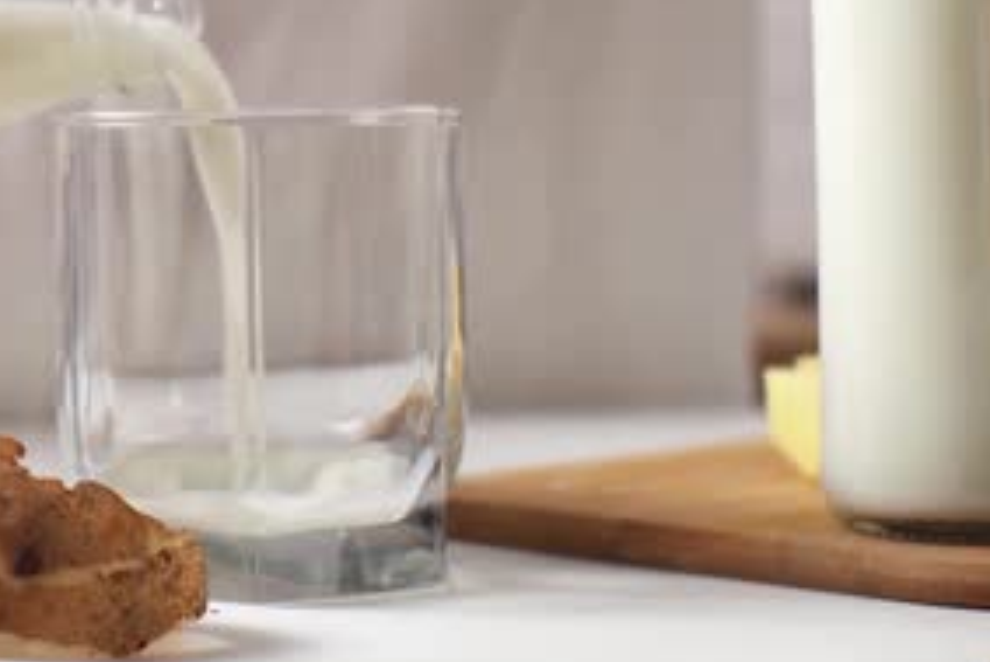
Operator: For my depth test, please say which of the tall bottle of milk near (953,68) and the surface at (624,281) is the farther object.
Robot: The surface at (624,281) sits farther back.
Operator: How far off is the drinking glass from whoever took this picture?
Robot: Estimated at 79.3 centimeters.
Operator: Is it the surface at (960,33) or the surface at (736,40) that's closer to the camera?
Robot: The nearer one is the surface at (960,33).
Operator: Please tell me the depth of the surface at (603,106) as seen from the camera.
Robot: It's about 131.7 centimeters away.
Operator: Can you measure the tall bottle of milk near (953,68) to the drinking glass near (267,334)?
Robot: About 15.4 centimeters.
